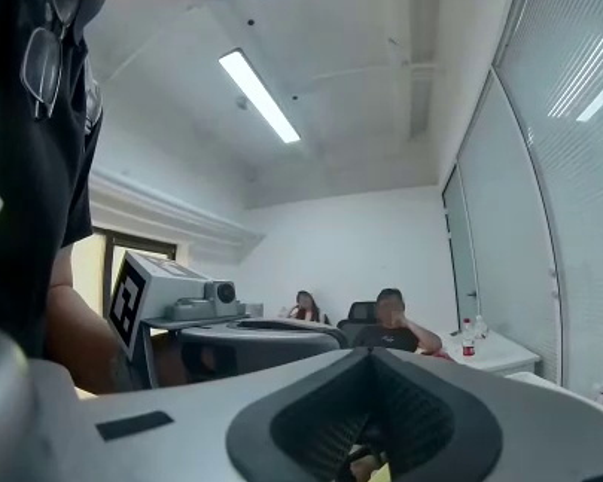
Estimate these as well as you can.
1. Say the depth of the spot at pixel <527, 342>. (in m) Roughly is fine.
Maybe 0.74 m.
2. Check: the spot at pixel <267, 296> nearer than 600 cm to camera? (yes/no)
Yes.
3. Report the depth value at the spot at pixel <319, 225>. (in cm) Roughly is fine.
It's 330 cm away.
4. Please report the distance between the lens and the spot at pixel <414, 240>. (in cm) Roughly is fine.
269 cm.
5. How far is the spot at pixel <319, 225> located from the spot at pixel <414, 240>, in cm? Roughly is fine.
approx 138 cm
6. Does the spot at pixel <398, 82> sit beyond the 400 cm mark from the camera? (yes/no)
No.
